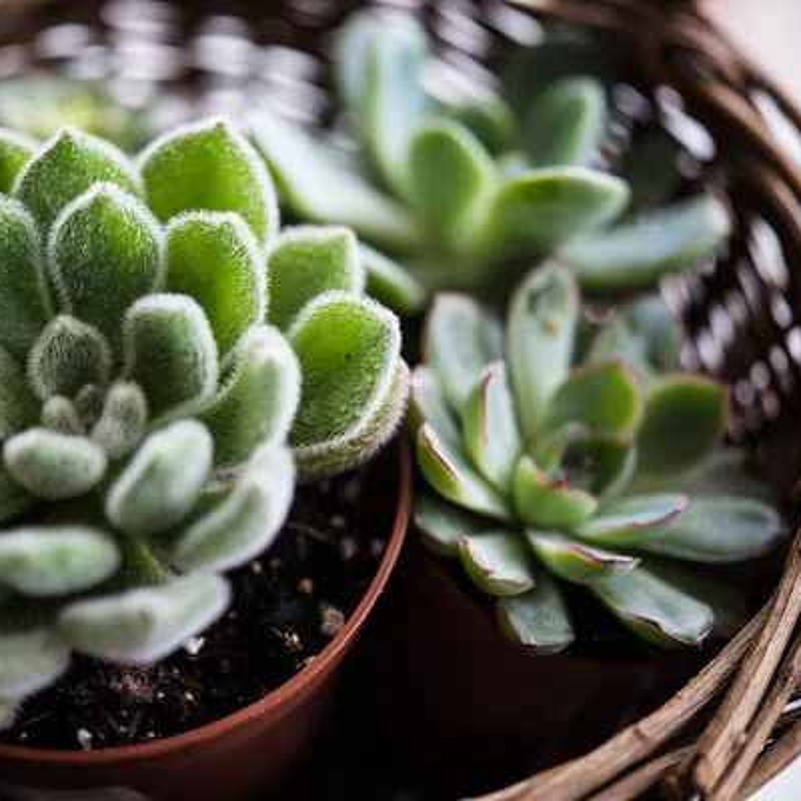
(1) Less than 18 inches between the lens and the green pointed leaf @ (395, 97)?
Solution: Yes
(2) What's the spatial distance between the echeveria rosette @ (63, 413) and the pot rim @ (269, 699)? A rough figure will do.
Solution: I'd say 2 inches.
(3) Tell me how far it is between the spot at (273, 357) and the spot at (273, 89). A rough figure will do.
Solution: The distance is about 5 inches.
(4) Compared with the echeveria rosette @ (63, 413), is the spot at (325, 573) farther from the camera?
Solution: Yes
